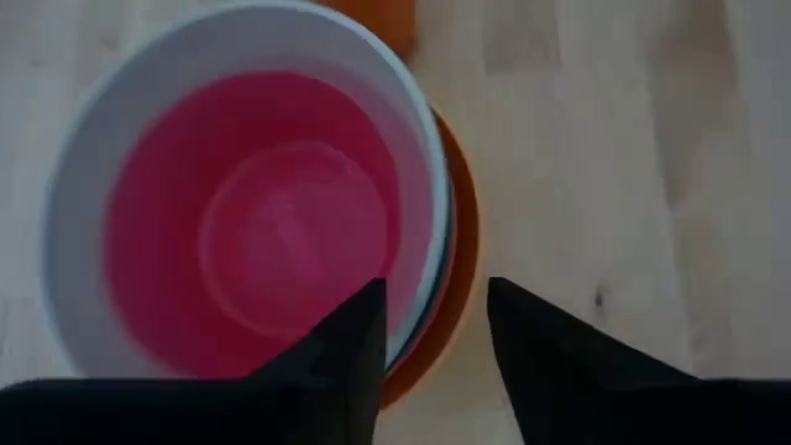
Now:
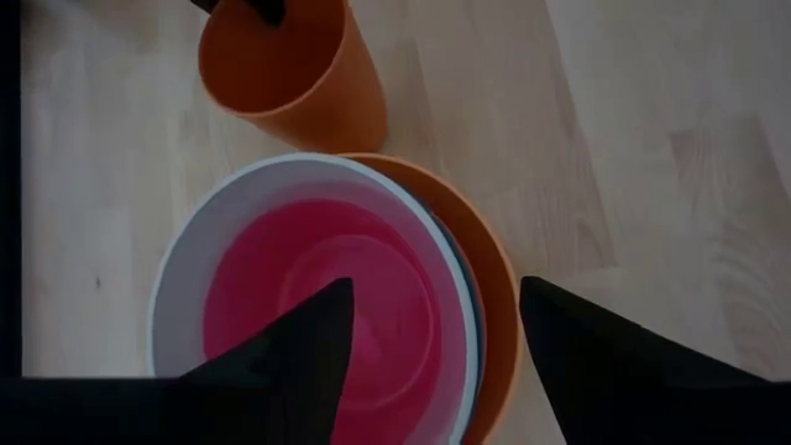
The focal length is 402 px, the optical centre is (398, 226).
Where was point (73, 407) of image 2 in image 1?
on the gripper
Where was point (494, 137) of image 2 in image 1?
out of view
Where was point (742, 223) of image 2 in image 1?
[744, 36]
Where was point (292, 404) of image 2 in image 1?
on the gripper
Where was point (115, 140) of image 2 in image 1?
out of view
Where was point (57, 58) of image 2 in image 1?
out of view
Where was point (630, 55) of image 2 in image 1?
out of view
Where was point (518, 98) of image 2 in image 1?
out of view
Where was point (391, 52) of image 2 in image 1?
out of view
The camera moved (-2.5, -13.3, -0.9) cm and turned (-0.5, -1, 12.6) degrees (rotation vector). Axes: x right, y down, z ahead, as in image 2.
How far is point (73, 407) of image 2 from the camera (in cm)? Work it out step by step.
Match in image 1: it moves with the camera, so can't triangulate
Depth ≈ 3.5 cm
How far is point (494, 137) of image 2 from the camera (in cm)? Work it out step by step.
Match in image 1: out of view, so can't triangulate
Depth ≈ 24.9 cm
